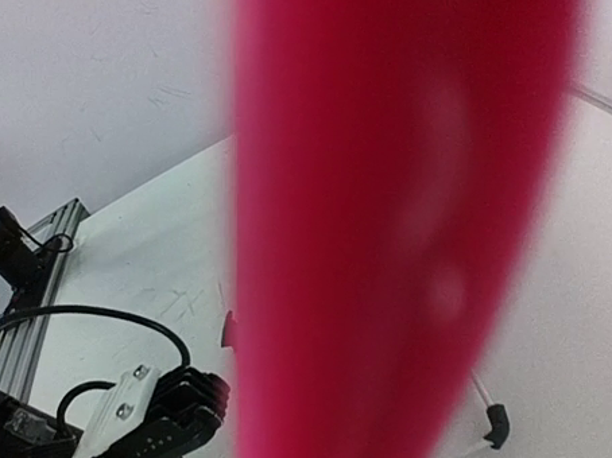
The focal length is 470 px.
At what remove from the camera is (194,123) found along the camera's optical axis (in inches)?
30.41

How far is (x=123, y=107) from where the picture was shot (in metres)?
0.724

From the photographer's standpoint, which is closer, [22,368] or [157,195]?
[22,368]

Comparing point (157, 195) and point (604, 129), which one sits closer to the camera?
point (604, 129)

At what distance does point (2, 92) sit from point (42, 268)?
0.319 m

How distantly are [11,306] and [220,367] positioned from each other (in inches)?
16.91

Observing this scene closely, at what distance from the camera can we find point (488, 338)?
0.277 meters

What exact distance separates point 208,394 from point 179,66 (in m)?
0.654

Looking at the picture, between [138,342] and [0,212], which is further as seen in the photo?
[0,212]

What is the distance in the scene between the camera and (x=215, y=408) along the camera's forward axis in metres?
0.176

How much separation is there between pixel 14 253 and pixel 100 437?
0.544 meters

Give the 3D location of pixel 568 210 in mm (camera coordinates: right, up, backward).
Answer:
(203, 17, -322)

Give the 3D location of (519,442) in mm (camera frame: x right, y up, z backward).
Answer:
(120, -114, -219)

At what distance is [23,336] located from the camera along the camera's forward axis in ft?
1.627

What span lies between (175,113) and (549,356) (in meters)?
0.681

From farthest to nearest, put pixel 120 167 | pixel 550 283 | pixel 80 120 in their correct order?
pixel 120 167 > pixel 80 120 > pixel 550 283

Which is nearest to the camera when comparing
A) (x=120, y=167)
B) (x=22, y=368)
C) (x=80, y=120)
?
(x=22, y=368)

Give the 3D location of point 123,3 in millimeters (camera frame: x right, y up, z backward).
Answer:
(-275, 359, -630)

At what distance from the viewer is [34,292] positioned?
577mm

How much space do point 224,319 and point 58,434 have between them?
0.198 metres

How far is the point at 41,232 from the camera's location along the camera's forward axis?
74.1cm

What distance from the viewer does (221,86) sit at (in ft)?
2.455

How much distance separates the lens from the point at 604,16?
39.7 centimetres
